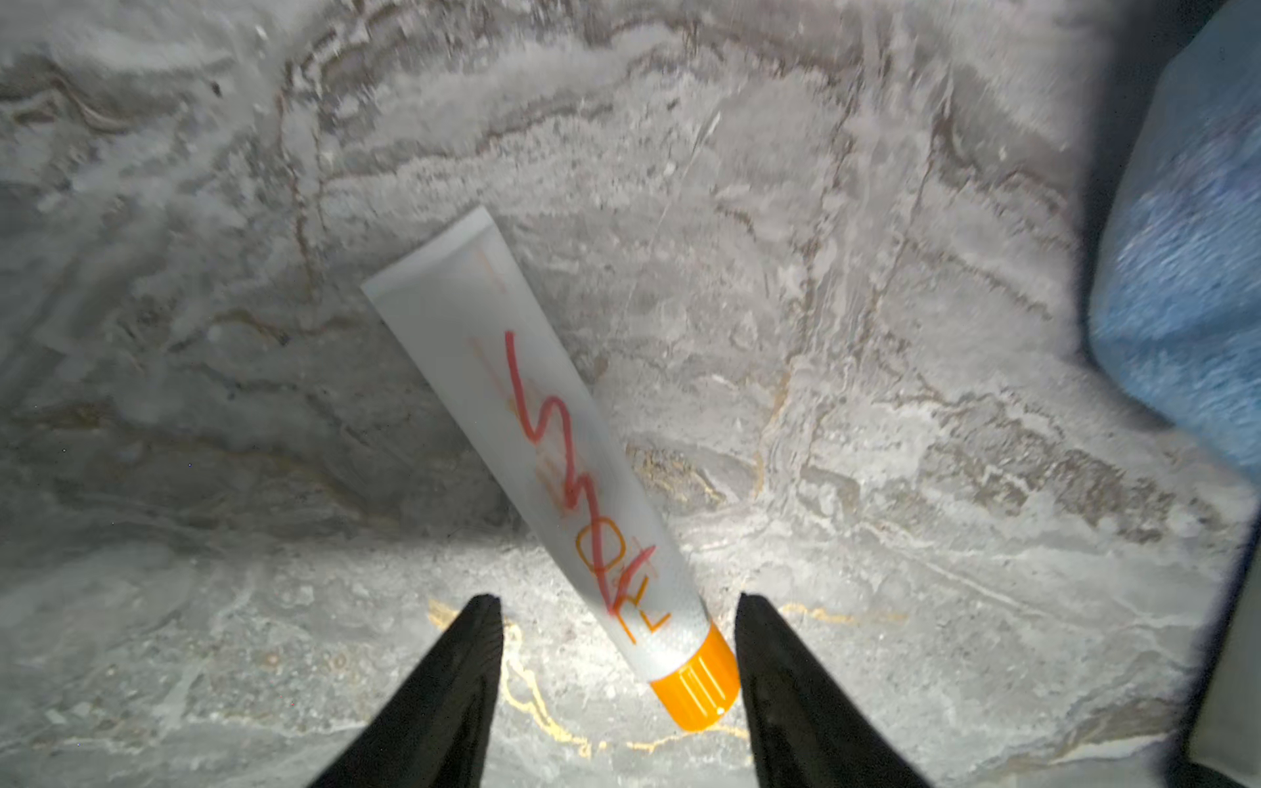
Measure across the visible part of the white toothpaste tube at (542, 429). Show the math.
Real span ≈ 18.2 cm
Opposite edges: (422, 247), (727, 710)
Span in the image = √((727 - 422)² + (710 - 247)²) = 554 px
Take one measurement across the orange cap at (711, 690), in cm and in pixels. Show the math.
Real span ≈ 2.0 cm
Opposite edges: (685, 663), (729, 708)
Span in the image = √((729 - 685)² + (708 - 663)²) = 63 px
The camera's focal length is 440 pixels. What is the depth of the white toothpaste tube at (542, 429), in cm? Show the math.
Depth = focal length · real span / span in the image = 440 · 18.2 / 554 = 14.5 cm
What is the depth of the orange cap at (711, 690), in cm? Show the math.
Depth = focal length · real span / span in the image = 440 · 2.0 / 63 = 14.0 cm
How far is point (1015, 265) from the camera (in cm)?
18.8
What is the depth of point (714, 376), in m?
0.169
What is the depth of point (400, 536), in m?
0.154
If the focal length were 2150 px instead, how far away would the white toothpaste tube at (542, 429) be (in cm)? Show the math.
Depth = focal length · real span / span in the image = 2150 · 18.2 / 554 = 70.6 cm
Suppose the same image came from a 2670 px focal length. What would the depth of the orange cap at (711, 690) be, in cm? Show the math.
Depth = focal length · real span / span in the image = 2670 · 2.0 / 63 = 84.8 cm
